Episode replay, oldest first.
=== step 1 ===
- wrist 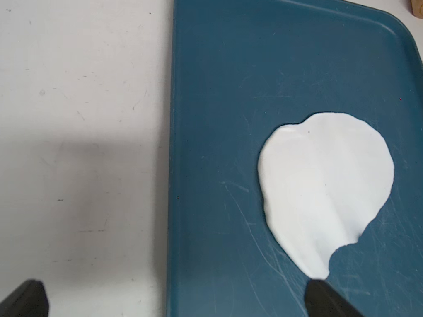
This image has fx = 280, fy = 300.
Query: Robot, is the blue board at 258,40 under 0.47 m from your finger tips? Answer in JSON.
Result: {"answer": true}
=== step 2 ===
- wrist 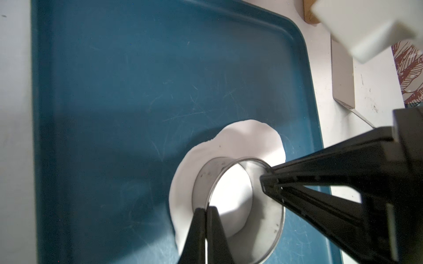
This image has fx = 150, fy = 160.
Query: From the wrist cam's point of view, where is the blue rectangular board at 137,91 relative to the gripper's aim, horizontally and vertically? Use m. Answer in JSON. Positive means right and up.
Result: {"right_m": -0.053, "up_m": 0.061}
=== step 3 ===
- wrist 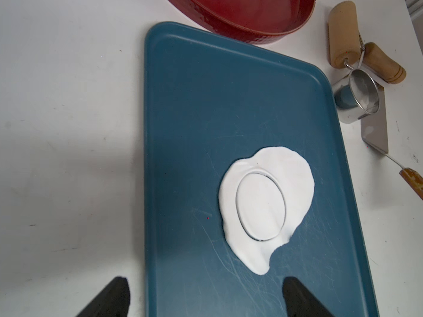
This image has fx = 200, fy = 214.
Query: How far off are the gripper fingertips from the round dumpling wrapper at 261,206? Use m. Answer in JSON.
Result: {"answer_m": 0.128}
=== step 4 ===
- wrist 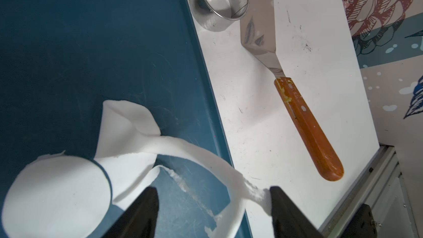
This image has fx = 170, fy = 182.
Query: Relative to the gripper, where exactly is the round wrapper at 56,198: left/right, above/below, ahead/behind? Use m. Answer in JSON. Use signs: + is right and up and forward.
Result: {"right_m": -0.120, "up_m": -0.035, "forward_m": 0.021}
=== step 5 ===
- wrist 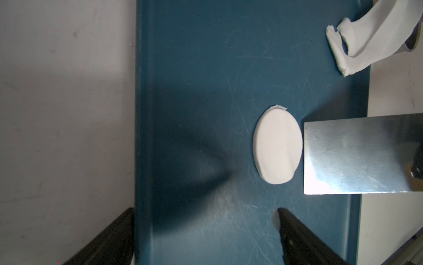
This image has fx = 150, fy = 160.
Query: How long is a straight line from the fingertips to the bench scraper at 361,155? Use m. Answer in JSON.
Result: {"answer_m": 0.151}
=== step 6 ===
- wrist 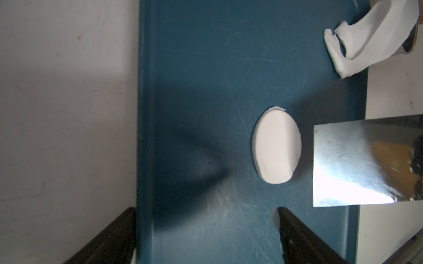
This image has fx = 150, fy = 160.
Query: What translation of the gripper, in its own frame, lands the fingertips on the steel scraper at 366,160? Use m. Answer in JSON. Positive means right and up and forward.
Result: {"right_m": 0.125, "up_m": 0.014, "forward_m": 0.033}
